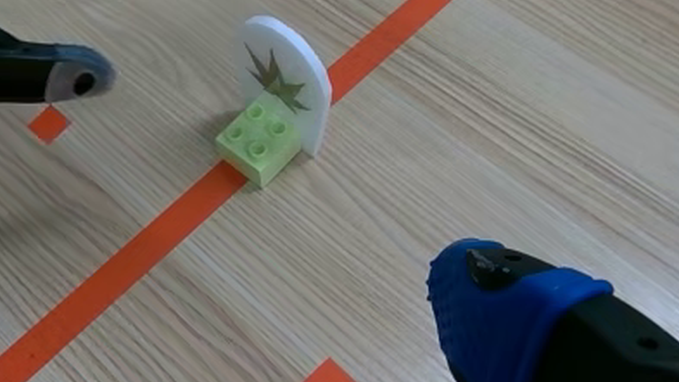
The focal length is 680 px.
Wider than 1.5 cm? I mean the small green studded brick located at x=260, y=144. (yes/no)

Yes.

